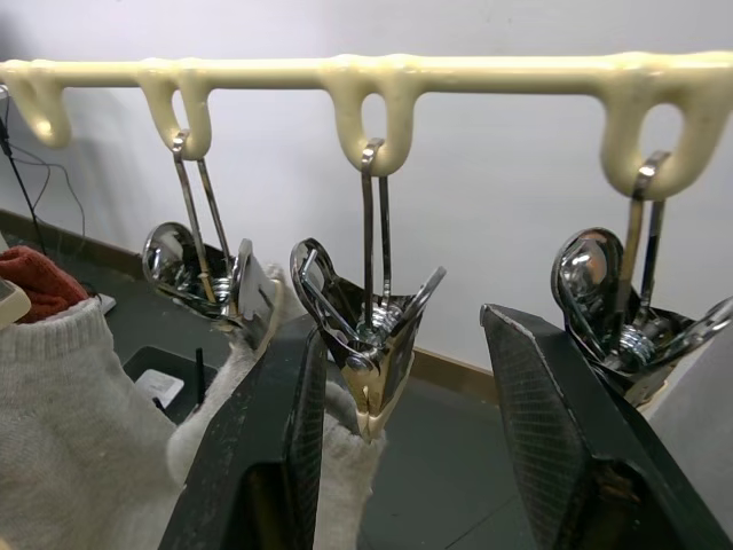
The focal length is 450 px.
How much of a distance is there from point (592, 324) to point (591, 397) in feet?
0.102

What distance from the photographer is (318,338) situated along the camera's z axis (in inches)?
3.59

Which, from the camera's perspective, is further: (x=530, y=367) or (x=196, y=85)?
(x=196, y=85)

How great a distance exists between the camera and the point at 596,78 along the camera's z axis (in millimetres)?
76

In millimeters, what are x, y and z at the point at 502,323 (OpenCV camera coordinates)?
(29, 11, 95)

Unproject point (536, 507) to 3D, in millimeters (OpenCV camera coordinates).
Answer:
(28, 38, 73)

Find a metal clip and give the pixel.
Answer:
(369,343)

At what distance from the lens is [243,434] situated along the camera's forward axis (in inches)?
2.55

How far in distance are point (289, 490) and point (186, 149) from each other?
3.96 inches

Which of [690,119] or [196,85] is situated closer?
[690,119]

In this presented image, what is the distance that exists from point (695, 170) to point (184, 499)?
98 mm

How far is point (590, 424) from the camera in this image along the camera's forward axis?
6.3 cm

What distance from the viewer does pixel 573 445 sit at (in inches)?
2.45

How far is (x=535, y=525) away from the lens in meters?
0.074

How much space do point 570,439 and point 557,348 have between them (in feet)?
0.056

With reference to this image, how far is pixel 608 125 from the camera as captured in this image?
0.080 m

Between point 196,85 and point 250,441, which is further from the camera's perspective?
point 196,85

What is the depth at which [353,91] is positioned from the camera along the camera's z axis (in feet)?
0.331
